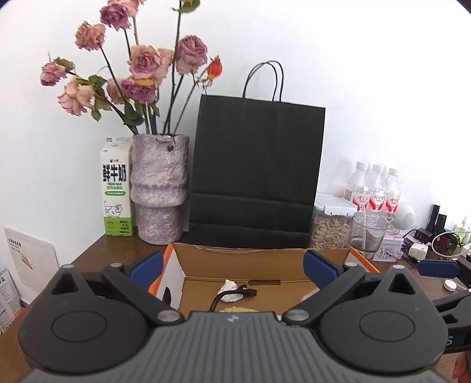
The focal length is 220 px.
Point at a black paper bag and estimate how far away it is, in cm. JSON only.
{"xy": [257, 158], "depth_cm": 42.2}
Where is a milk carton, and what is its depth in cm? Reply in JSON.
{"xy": [118, 206], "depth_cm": 46.1}
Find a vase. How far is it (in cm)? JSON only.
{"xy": [159, 174], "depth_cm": 41.4}
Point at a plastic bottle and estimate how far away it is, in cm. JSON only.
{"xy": [357, 190], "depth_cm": 49.2}
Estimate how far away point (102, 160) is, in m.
0.426
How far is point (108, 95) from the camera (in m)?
0.405
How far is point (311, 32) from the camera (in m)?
0.436
